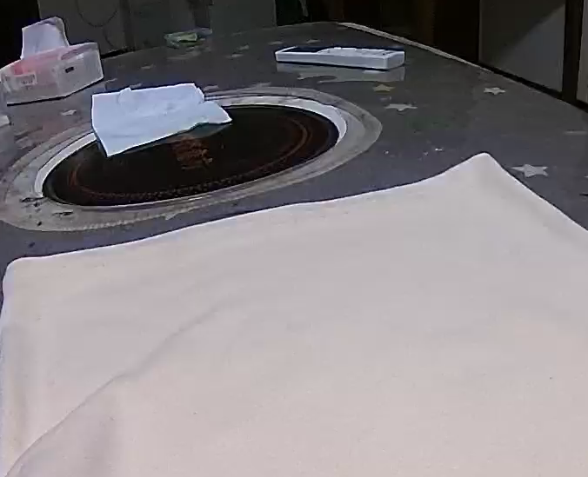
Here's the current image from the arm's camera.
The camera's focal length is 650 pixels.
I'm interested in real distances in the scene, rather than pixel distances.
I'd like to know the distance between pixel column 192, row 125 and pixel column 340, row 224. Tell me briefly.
Around 279 millimeters.
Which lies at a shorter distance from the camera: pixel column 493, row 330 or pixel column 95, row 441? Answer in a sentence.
Pixel column 95, row 441 is closer to the camera.
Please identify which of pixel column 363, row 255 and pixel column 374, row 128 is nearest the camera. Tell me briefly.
Should be pixel column 363, row 255.
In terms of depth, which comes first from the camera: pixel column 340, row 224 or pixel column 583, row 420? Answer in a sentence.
Pixel column 583, row 420 is nearer.
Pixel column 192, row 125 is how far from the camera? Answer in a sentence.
It's roughly 569 millimeters from the lens.
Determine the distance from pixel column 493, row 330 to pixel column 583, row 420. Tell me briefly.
approx 58 millimeters
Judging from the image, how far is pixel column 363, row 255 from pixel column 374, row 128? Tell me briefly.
About 227 millimeters apart.
